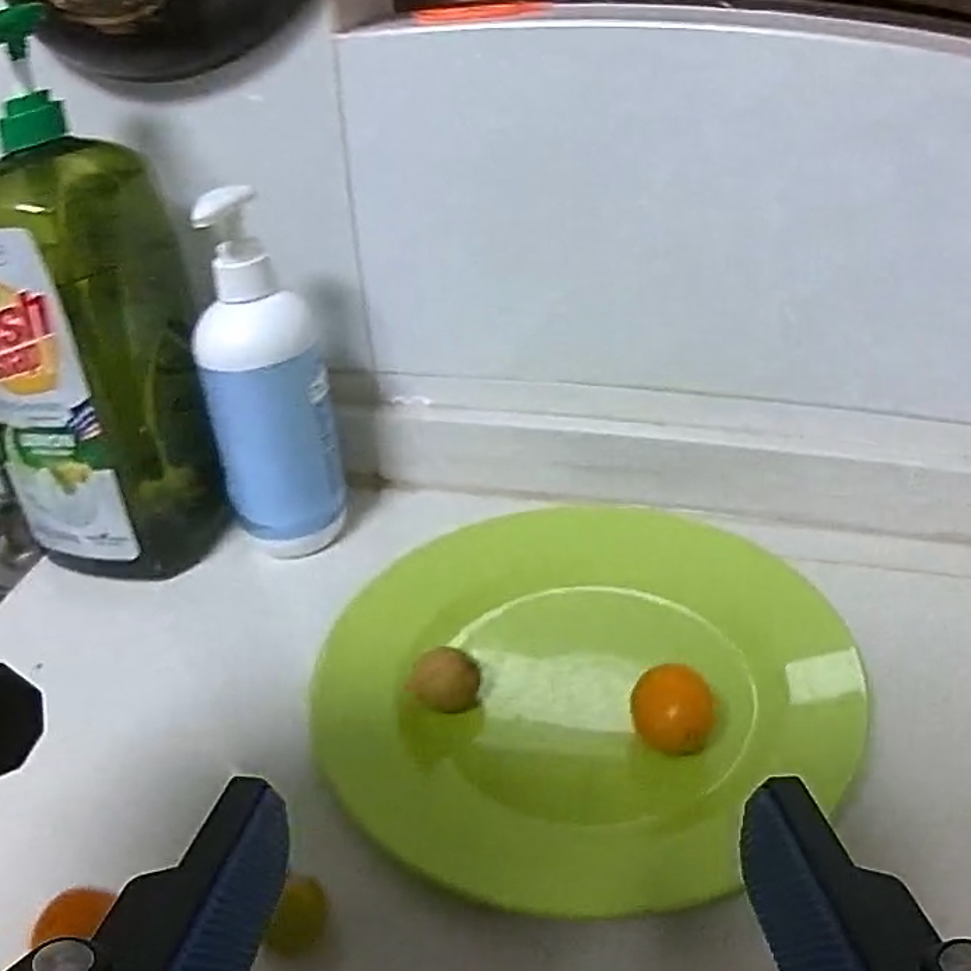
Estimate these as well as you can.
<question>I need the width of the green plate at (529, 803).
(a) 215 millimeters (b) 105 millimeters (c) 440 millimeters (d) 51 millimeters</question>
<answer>(a)</answer>
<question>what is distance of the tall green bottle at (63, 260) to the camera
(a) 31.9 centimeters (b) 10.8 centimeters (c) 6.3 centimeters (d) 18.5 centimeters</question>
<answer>(a)</answer>
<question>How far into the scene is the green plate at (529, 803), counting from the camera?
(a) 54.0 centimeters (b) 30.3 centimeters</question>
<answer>(b)</answer>
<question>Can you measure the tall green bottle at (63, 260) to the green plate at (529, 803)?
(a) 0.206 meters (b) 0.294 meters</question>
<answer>(b)</answer>
